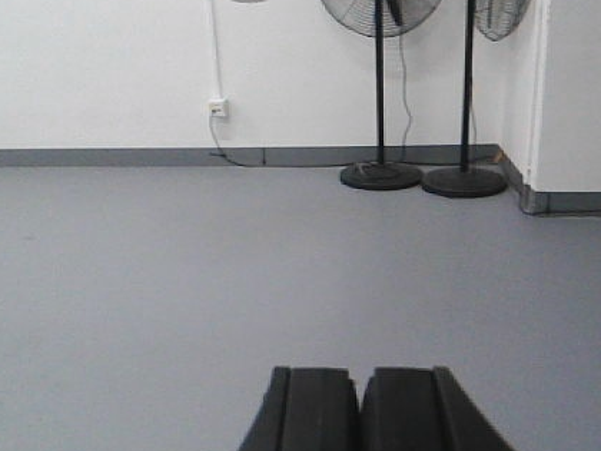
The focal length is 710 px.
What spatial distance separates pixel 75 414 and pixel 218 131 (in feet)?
6.976

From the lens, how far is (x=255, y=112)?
11.763 feet

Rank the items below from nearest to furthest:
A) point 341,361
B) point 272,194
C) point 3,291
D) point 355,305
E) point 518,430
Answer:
point 518,430 < point 341,361 < point 355,305 < point 3,291 < point 272,194

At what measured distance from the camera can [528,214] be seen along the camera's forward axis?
2831mm

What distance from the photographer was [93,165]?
378.5 cm

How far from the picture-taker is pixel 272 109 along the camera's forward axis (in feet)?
11.708

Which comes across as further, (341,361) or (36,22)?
(36,22)

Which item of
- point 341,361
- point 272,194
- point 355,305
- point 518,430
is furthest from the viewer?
point 272,194

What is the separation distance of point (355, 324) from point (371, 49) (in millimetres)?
1770

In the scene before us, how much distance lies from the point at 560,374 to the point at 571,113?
4.162 ft

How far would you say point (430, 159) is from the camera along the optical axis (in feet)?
11.568

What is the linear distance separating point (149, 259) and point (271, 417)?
2.536 meters

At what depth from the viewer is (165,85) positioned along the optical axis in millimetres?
3595

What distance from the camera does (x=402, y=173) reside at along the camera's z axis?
3.339 m

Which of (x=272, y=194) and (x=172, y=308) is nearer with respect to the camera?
(x=172, y=308)

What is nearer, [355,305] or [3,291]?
[355,305]

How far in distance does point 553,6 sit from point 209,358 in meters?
1.746

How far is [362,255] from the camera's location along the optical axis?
99.50 inches

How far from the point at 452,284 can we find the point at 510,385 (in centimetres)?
59.3

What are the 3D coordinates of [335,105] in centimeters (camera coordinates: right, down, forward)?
(17.7, -59.7, 352.2)

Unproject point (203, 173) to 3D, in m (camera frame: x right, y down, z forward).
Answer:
(-0.475, -0.256, 3.588)

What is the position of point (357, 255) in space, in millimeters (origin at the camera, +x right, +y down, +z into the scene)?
(205, 108, 2530)

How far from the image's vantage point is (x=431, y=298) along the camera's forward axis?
218.9cm
